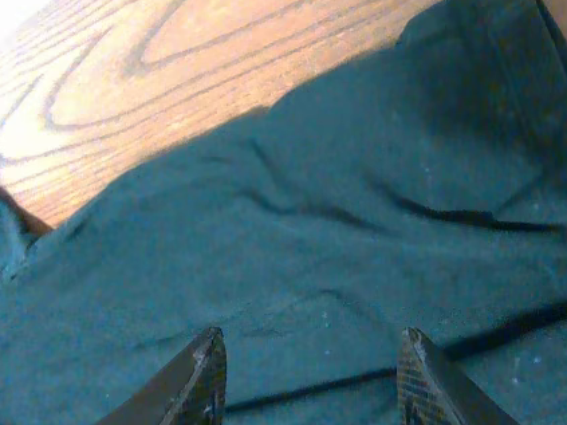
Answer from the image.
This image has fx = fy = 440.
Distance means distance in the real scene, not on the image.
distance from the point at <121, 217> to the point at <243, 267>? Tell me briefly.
About 4.4 inches.

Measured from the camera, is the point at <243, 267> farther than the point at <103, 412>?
nope

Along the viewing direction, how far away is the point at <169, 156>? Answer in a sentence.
It's 11.9 inches away.

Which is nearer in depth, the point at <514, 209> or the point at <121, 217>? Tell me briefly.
Looks like the point at <514, 209>.

